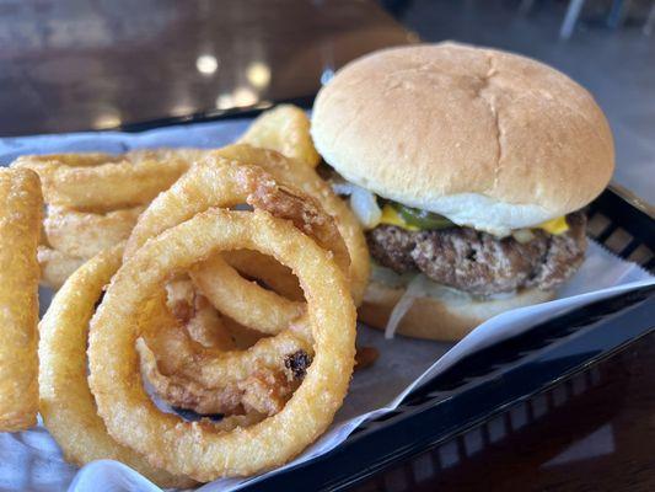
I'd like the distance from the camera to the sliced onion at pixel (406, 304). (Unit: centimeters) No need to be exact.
Approximately 35 cm
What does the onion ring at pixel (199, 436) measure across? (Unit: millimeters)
Approximately 80 mm
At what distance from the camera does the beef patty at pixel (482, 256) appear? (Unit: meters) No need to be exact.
Approximately 0.35 m
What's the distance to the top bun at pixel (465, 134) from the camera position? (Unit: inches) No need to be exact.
Approximately 13 in
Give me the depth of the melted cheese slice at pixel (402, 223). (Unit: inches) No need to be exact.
Approximately 14 in
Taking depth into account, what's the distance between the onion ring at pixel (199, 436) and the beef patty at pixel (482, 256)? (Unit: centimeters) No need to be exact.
Approximately 12 cm
